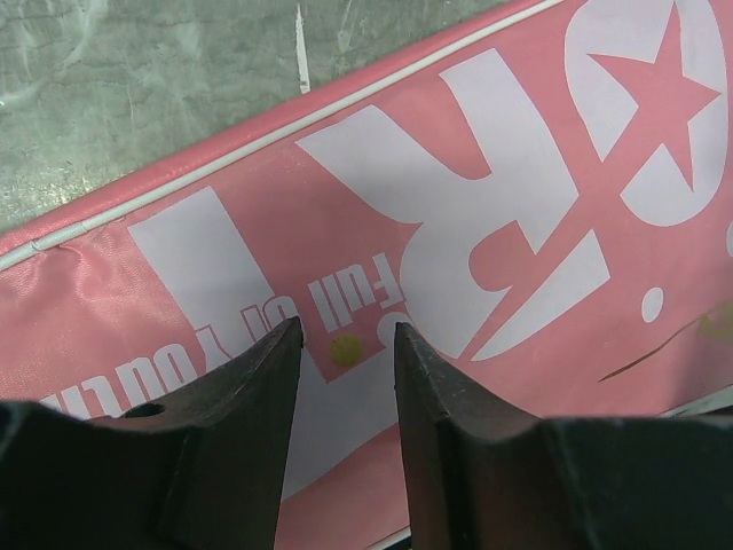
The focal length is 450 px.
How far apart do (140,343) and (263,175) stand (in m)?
0.071

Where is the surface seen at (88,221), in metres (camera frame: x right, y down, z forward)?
(-0.088, -0.018, 0.141)

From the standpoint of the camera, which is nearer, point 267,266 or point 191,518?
point 191,518

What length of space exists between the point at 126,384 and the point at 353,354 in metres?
0.079

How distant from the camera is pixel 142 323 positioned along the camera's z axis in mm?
151

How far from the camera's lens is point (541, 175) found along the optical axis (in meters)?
0.177

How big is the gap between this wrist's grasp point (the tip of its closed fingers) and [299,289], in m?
0.027

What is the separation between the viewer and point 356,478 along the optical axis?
176 millimetres

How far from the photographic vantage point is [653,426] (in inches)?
1.33

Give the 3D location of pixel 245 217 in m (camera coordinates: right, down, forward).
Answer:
(-0.042, -0.022, 0.159)

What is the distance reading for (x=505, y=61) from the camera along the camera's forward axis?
0.173 m

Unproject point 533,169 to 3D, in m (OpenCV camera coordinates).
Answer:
(0.066, -0.043, 0.176)

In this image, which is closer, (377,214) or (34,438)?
(34,438)

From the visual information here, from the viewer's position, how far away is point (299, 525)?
0.174 metres

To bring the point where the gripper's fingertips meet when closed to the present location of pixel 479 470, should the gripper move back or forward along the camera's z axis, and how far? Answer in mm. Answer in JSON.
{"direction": "back", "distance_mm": 100}

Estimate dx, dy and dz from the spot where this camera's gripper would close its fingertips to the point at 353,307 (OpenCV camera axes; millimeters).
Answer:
(2, -6, 21)

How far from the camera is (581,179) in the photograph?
18.1cm

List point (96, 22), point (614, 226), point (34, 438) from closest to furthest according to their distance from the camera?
point (34, 438) < point (96, 22) < point (614, 226)

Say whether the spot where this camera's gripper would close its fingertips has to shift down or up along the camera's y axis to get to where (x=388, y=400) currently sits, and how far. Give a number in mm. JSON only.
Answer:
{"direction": "down", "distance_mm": 30}

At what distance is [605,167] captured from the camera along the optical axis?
0.601 ft

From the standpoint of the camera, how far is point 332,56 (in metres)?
0.163

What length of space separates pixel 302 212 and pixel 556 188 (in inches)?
3.98

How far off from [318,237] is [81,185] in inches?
3.07

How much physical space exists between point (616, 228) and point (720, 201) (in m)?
0.062

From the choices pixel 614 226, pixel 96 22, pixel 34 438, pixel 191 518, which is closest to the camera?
pixel 34 438

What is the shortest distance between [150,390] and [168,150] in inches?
3.22

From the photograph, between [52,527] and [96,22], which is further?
[96,22]
